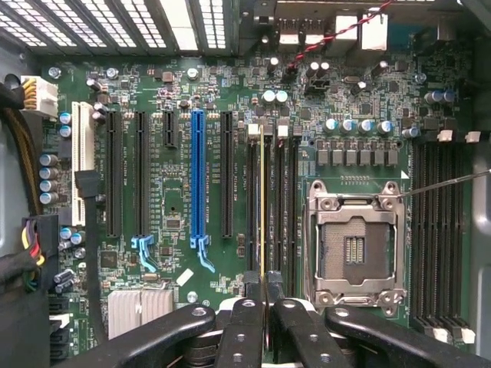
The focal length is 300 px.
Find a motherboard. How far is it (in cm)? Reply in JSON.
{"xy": [238, 165], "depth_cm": 22.5}
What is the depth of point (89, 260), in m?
0.214
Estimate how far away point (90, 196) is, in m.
0.203
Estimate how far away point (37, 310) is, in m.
0.189
